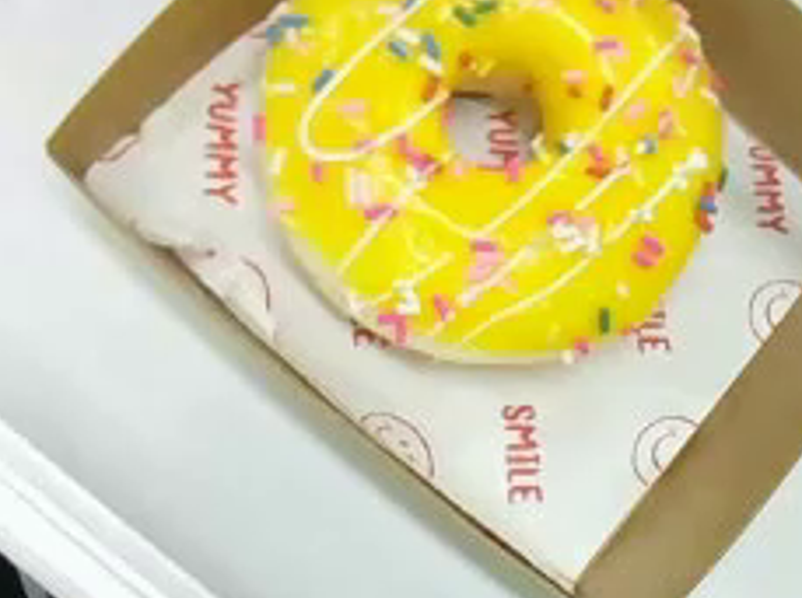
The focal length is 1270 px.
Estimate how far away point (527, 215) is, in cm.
22.9
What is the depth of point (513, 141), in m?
0.242
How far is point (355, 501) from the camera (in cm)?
24.9
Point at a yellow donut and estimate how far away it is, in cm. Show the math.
Position in the image: (534, 257)
Opposite edges: (267, 132), (719, 132)
Size in the image = 719 - 267 = 452 px
Actual size ≈ 8.7 cm
Distance from the camera = focal length * actual size / size in the image = 1270 * 8.7 / 452 = 24.4 cm
